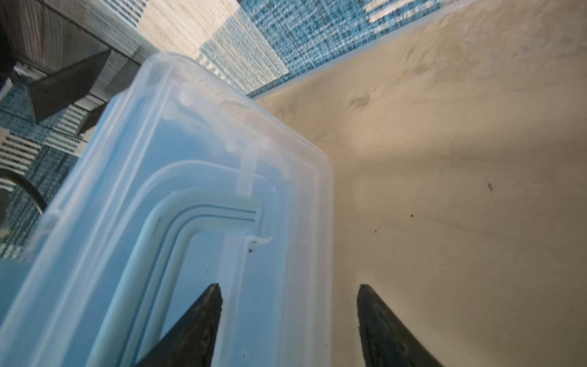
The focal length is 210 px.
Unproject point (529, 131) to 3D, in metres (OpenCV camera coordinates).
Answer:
(0.147, -0.029, 0.126)

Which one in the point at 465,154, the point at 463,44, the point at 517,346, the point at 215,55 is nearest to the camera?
the point at 517,346

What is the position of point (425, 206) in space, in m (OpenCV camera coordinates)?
(0.096, 0.017, 0.147)

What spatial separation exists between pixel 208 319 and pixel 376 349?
65 millimetres

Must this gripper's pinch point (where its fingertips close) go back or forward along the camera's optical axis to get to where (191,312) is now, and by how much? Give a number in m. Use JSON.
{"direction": "back", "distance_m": 0.019}

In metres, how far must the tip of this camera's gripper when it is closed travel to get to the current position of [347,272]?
0.085

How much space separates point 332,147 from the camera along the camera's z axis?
0.723 feet

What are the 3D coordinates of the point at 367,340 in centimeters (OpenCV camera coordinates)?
(3.2, 6.2, 8.5)

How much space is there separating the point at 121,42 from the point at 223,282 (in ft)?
1.666

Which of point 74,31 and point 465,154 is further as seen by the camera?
point 74,31

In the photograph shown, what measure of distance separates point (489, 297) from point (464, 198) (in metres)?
0.053

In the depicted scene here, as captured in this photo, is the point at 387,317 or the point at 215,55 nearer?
the point at 387,317

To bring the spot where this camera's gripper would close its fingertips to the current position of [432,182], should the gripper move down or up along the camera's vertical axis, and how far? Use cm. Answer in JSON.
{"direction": "up", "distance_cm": 5.0}

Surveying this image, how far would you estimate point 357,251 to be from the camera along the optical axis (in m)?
0.165

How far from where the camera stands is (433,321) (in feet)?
0.401

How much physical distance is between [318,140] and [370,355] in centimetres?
19.0

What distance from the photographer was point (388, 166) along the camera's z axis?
174 mm

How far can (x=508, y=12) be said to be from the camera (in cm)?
15.9

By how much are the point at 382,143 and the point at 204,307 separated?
175 mm

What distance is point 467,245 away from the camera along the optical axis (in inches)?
4.92

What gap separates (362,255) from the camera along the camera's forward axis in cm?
16.2

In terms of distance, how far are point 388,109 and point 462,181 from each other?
0.088 m

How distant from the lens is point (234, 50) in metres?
0.349

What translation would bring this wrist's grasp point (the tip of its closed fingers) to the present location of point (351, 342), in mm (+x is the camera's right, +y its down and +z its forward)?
(44, 56, 51)

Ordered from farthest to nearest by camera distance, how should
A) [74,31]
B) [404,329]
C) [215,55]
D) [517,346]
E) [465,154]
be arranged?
1. [74,31]
2. [215,55]
3. [465,154]
4. [517,346]
5. [404,329]

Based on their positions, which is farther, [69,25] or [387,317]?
[69,25]

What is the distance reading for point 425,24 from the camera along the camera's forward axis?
0.203 m
